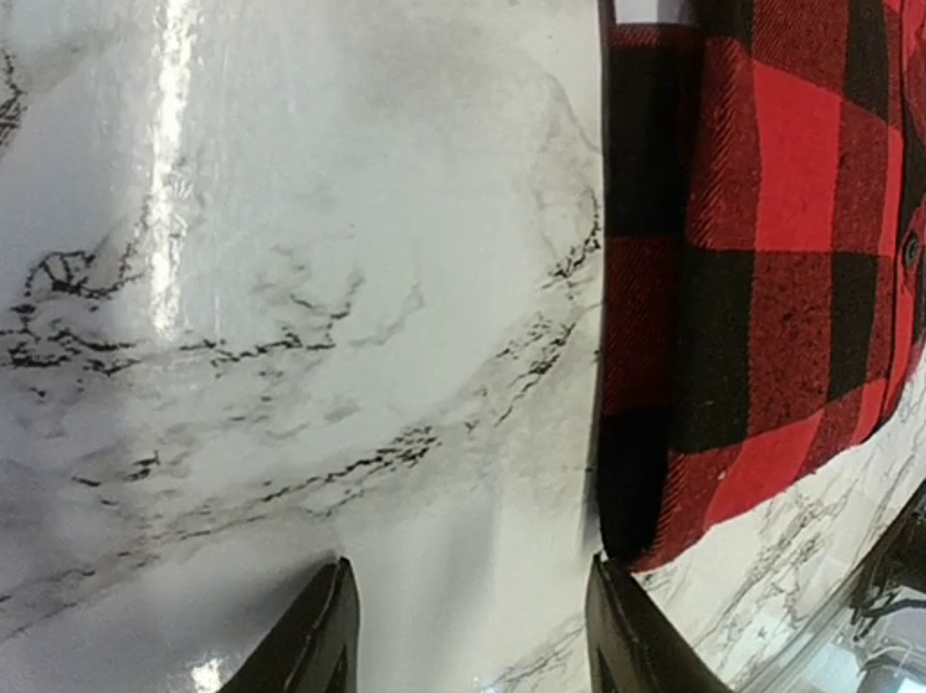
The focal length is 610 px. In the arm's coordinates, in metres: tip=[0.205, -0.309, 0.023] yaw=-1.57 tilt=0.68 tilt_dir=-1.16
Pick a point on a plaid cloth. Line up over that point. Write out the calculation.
Plaid cloth: at (786, 128)
Where the gripper would land: (425, 552)
Gap right in the picture ≈ 0.078 m
Gap up in the picture ≈ 0.078 m
Picture right, in the arm's axes = (cos(yaw), sin(yaw)) = (cos(-1.57), sin(-1.57)) = (0.001, -1.000)
Picture up, in the arm's axes = (-sin(yaw), cos(yaw)) = (1.000, 0.001)
Move = gap right · picture right + gap up · picture up = 0.078 · (0.001, -1.000) + 0.078 · (1.000, 0.001) = (0.078, -0.078) m
Target = tip + move = (0.205, -0.309) + (0.078, -0.078) = (0.283, -0.387) m
Distance to move = √(0.078² + (-0.078)²) = 0.110 m
Lined up before the move (within 0.02 m)? 0.110 ≥ 0.02, so no
